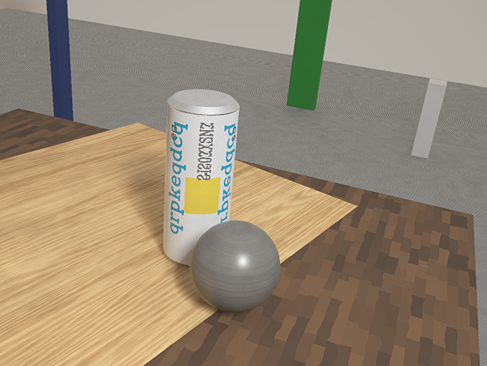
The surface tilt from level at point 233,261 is 50 degrees.
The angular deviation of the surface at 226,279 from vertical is 14 degrees.
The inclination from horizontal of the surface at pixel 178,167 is 90 degrees.
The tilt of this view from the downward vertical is 65 degrees.
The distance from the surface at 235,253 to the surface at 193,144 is 9 cm.
